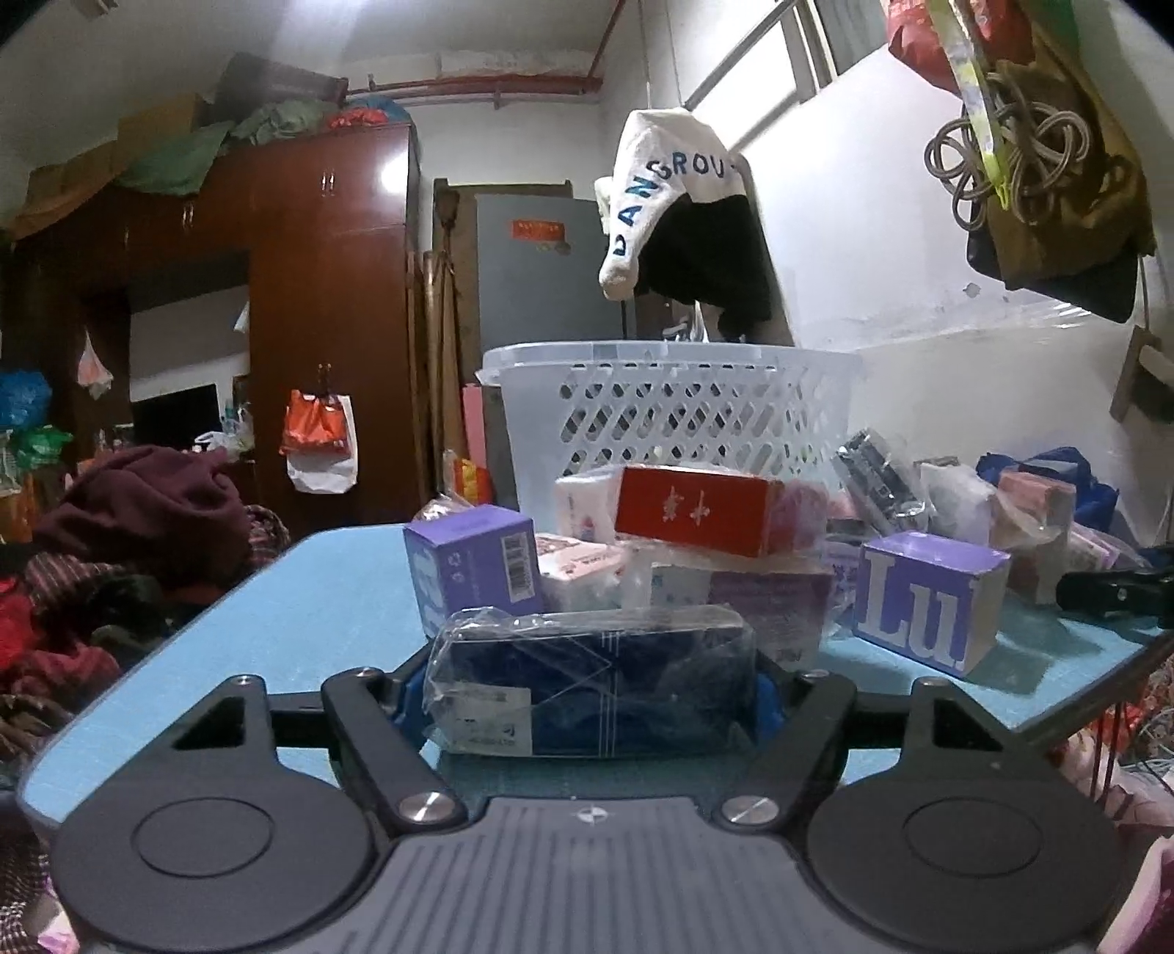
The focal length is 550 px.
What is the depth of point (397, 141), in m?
2.04
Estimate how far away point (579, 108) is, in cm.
263.5
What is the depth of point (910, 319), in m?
0.89
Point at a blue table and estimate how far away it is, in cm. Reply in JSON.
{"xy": [345, 595], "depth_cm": 27.1}
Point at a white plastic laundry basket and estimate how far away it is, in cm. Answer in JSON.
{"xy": [676, 412], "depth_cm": 35.0}
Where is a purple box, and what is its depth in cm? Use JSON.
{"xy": [474, 569], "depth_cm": 18.6}
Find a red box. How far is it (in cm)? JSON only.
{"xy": [698, 511], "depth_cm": 16.6}
